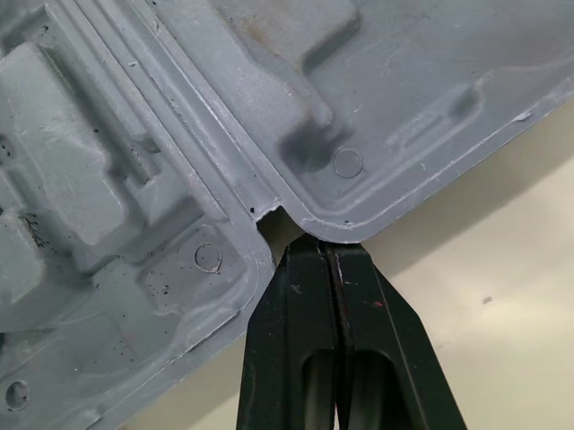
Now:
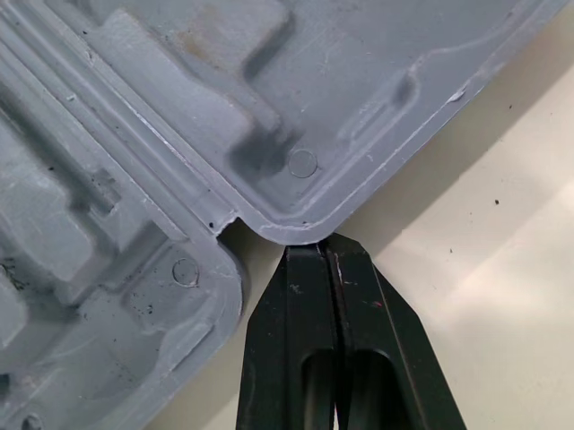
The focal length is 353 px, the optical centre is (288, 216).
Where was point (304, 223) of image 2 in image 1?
moved
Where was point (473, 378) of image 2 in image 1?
out of view
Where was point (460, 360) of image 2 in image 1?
out of view
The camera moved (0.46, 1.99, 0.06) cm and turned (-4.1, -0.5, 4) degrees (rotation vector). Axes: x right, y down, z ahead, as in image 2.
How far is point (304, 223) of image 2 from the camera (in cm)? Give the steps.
Match in image 1: it moved, so can't triangulate
Estimated depth: about 8.2 cm
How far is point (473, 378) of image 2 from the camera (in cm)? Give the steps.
Match in image 1: out of view, so can't triangulate
Estimated depth: about 9.2 cm
